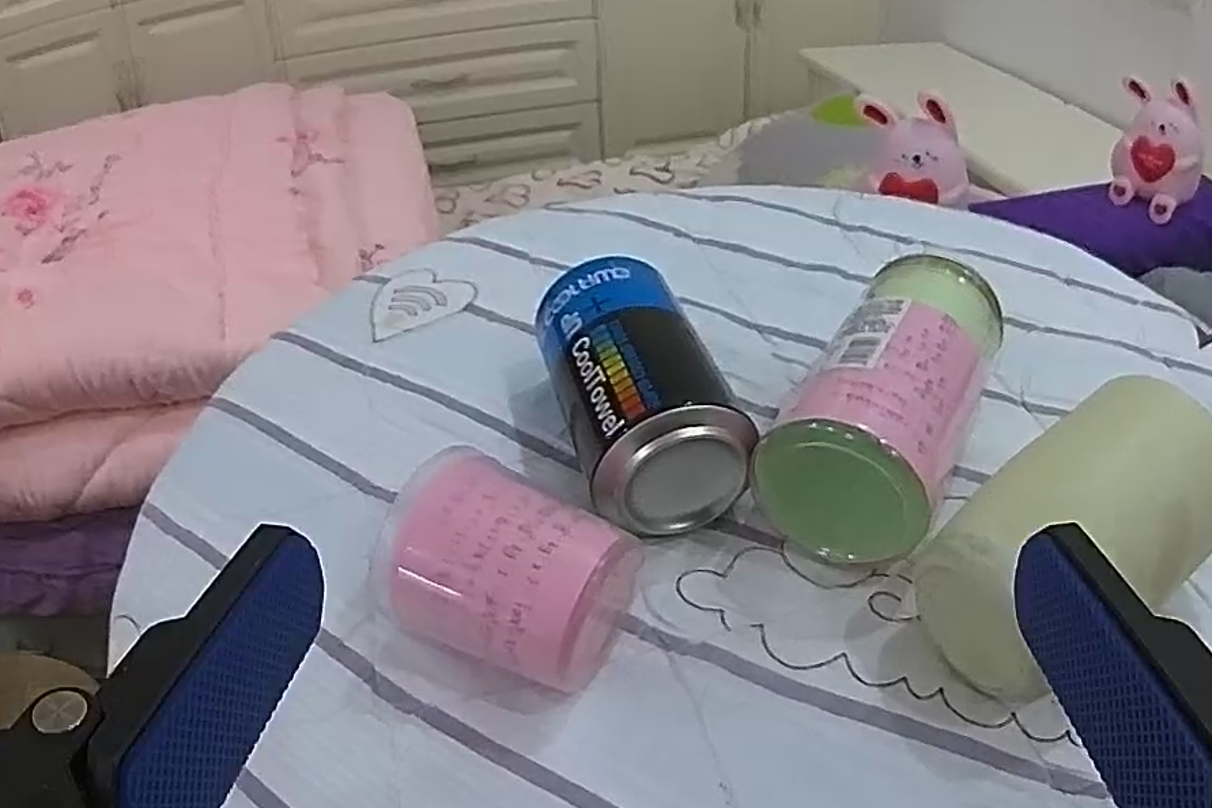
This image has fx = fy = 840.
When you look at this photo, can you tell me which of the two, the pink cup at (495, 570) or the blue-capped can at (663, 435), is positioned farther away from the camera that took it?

blue-capped can

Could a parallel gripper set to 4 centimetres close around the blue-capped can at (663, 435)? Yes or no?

No.

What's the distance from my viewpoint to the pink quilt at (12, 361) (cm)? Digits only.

66.2

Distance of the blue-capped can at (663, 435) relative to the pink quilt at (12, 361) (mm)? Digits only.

759

